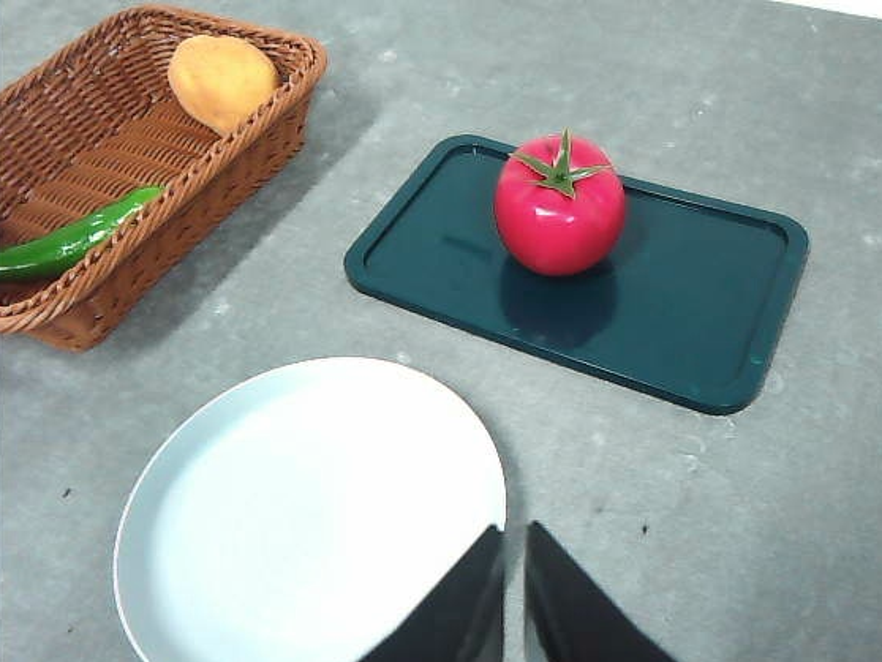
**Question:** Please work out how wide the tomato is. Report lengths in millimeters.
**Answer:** 75

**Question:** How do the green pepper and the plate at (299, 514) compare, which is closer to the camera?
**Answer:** plate

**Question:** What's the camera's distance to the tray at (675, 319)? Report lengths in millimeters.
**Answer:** 422

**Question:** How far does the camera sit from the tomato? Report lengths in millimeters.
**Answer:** 397

